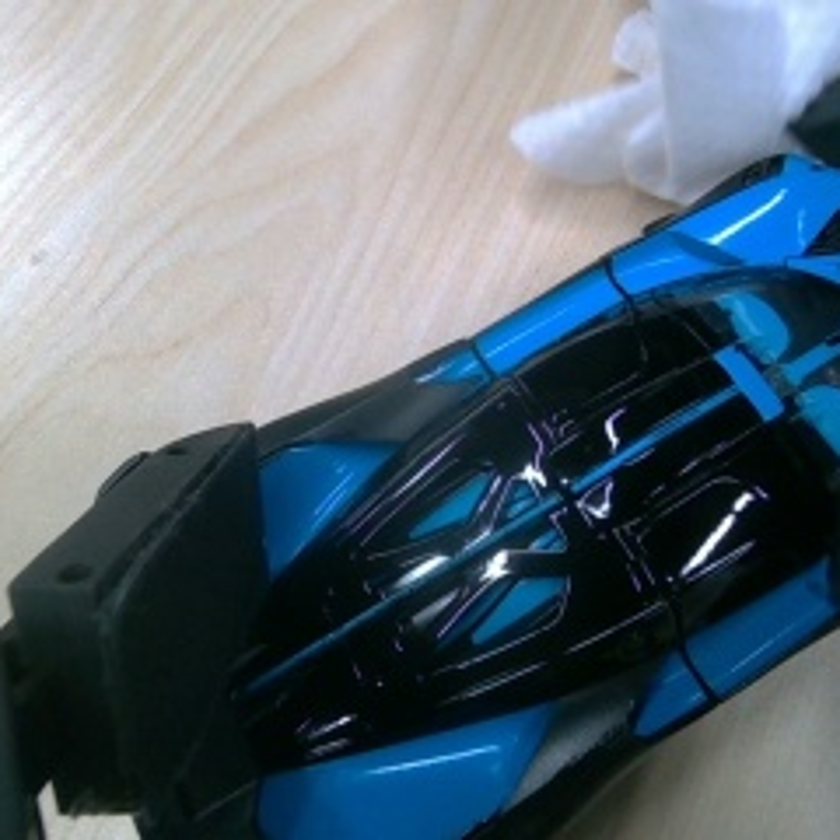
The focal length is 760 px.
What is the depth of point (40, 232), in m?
0.154
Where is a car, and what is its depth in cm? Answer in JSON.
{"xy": [551, 509], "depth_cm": 9.5}
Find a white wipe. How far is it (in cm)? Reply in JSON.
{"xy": [729, 61], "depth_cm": 12.8}
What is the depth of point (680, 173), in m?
0.142
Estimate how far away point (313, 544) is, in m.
0.101
